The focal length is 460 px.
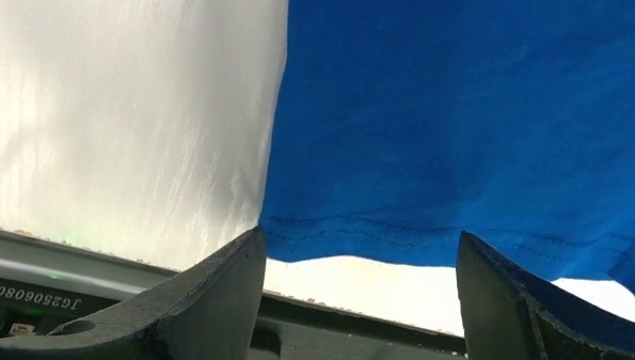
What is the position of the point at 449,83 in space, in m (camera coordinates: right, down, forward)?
(0.036, -0.026, 0.124)

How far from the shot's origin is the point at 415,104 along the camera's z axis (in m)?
0.129

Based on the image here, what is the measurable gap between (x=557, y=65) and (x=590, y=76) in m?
0.011

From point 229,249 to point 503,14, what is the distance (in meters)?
0.093

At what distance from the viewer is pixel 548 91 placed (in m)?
0.124

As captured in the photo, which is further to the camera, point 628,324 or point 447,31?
point 447,31

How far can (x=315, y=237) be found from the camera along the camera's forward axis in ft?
0.540

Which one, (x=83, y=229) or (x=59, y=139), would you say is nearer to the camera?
(x=59, y=139)

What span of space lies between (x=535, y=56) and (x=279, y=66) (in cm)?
6.8

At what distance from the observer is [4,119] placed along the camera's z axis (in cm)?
13.8

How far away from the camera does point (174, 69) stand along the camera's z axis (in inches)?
4.93

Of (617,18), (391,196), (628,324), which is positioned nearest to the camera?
(628,324)

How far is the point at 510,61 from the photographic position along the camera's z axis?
4.67 inches

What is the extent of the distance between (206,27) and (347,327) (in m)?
0.143

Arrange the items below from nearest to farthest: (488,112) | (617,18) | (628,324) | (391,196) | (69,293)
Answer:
(628,324), (617,18), (488,112), (391,196), (69,293)

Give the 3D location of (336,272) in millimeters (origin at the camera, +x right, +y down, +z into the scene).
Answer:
(8, 37, 182)

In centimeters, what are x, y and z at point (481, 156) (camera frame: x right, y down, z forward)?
(5.2, -0.7, 14.0)

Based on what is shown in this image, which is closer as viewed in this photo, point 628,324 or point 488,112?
point 628,324

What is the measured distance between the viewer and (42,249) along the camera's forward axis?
0.175 m

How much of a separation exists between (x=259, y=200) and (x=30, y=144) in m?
0.069

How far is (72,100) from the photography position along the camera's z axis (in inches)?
5.24

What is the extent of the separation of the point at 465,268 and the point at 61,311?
157mm

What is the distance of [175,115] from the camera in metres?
0.135
